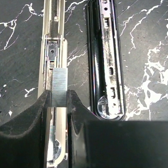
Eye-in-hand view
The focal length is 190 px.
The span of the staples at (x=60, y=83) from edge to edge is 13 millimetres.
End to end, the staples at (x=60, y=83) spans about 32 millimetres.
